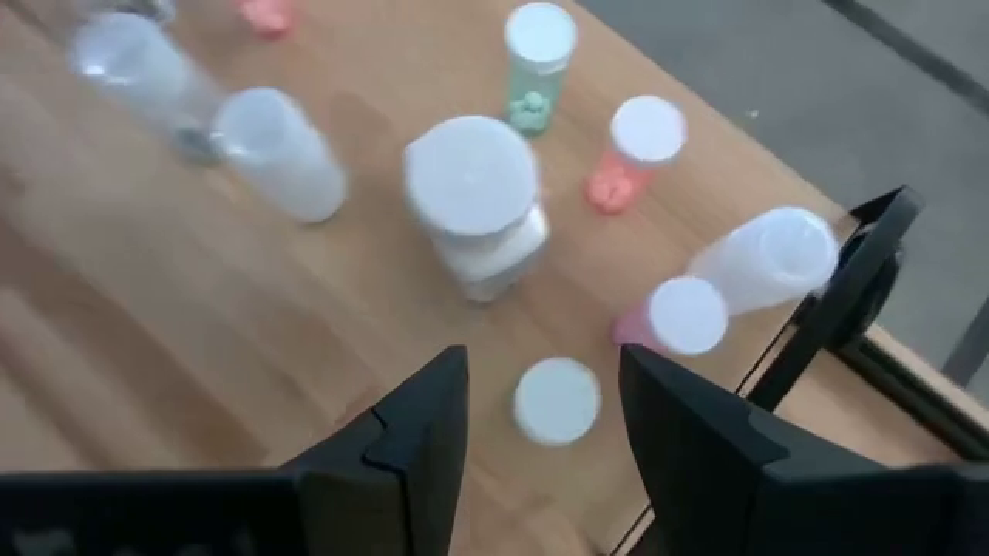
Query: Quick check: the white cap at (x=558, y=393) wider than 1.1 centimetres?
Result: Yes.
